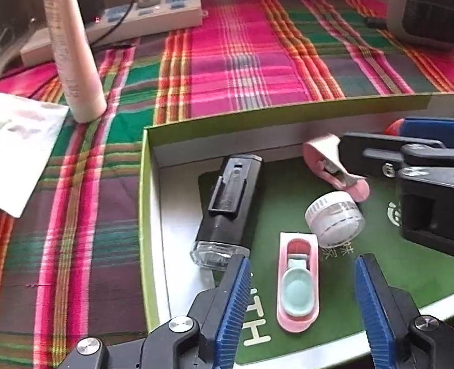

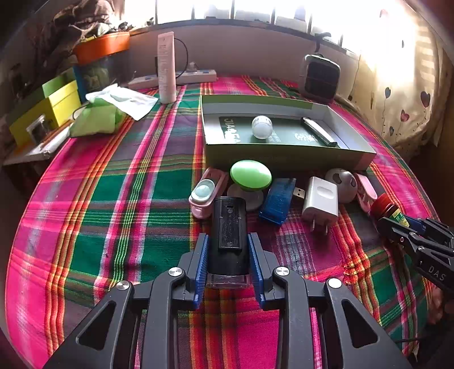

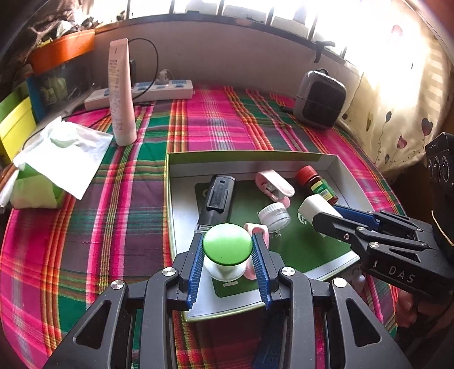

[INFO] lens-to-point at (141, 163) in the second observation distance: 18.2 cm
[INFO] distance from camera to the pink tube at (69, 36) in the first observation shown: 19.6 cm
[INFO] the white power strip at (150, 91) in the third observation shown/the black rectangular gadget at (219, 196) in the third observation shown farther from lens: the white power strip
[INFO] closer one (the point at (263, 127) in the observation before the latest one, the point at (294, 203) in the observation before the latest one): the point at (294, 203) in the observation before the latest one
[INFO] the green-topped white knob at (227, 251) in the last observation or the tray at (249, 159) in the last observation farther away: the tray
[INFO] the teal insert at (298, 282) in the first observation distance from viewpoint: 13.0 cm
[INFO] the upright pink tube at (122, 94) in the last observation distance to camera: 15.4 cm
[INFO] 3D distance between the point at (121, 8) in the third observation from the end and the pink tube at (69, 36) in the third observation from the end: 22.5 cm
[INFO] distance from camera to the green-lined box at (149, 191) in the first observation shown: 17.1 cm
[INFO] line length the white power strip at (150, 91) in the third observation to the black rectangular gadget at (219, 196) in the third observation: 29.7 cm
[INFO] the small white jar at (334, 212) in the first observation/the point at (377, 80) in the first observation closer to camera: the small white jar at (334, 212) in the first observation
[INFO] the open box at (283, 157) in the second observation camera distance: 16.7 cm
